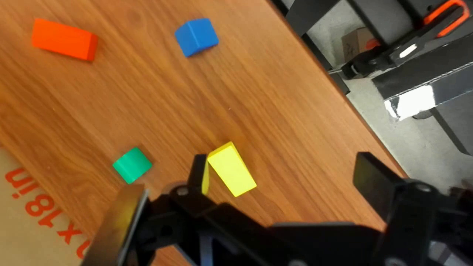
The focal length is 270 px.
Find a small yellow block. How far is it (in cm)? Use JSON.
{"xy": [232, 169], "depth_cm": 29.9}
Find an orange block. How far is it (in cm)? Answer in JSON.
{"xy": [63, 40], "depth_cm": 28.1}
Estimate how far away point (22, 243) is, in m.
0.292
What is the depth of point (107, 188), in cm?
32.5
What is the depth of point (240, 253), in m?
0.078
